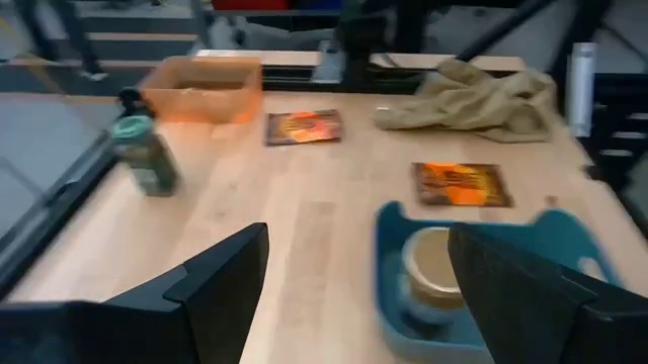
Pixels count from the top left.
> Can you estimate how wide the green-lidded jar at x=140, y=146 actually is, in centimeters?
4.9 cm
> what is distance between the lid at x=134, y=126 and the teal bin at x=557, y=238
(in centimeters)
49.0 cm
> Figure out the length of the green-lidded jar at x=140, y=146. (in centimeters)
11.2 cm
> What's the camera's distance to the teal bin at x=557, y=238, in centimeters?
33.1 cm
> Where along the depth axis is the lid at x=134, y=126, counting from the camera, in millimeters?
396 mm
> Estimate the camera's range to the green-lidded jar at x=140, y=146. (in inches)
15.7 in
